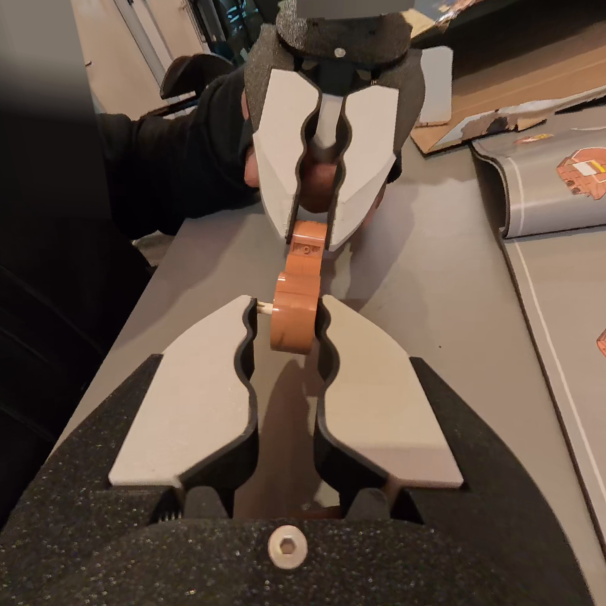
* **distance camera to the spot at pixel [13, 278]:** 22 cm
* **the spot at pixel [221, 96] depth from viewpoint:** 27 cm
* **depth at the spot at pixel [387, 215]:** 28 cm
